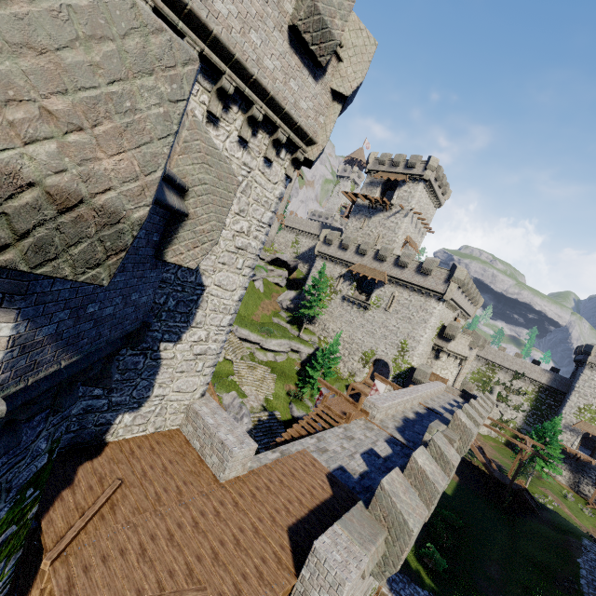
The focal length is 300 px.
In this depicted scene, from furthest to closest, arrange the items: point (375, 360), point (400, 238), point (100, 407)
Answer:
point (400, 238) > point (375, 360) > point (100, 407)

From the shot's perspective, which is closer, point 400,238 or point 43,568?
point 43,568

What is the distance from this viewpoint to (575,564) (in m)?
25.1

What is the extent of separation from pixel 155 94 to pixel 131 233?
3.04 feet

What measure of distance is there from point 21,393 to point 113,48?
3.31 meters

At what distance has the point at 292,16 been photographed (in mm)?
7312

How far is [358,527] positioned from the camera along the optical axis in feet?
24.7

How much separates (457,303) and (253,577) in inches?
1543

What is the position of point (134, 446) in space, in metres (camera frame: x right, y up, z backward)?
(-4.68, -4.25, -8.53)

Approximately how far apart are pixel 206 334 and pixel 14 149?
8278 mm

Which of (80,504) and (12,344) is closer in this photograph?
(12,344)

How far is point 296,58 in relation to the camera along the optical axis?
7.90 m

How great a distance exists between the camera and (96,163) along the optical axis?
184cm

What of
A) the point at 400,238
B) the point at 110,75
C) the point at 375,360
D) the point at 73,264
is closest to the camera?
the point at 110,75

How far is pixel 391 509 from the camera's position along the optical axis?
7.86m

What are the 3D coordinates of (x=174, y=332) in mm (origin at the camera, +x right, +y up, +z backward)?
(-3568, -1010, -8617)

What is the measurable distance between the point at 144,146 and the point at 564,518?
55.4 meters

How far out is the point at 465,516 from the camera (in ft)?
98.4

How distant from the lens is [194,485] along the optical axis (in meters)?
8.05

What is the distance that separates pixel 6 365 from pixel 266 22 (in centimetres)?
853

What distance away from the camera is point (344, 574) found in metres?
6.17

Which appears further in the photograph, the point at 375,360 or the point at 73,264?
the point at 375,360

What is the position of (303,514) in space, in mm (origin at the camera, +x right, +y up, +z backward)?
(147, -6227, -8570)
